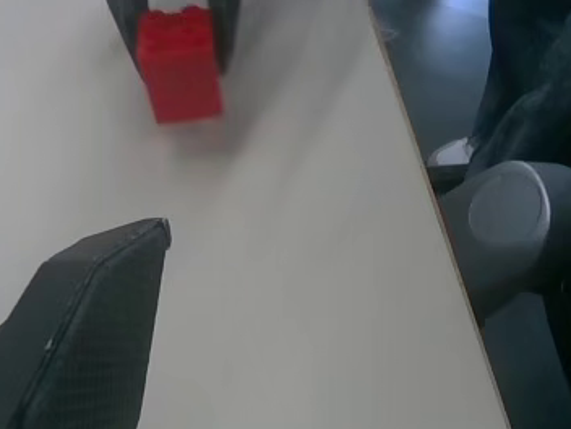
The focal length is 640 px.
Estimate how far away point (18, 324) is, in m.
0.07
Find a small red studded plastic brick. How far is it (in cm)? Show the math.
Pixel: (177, 65)
Edges: (170, 14), (184, 120)
Span in pixels = sqrt((184 - 170)^2 + (120 - 14)^2) = 107 px
Actual span ≈ 4.6 cm
Depth = focal length * actual span / span in pixels = 640 * 4.6 / 107 = 27.5 cm
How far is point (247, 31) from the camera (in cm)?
32.6
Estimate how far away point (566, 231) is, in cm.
44.2
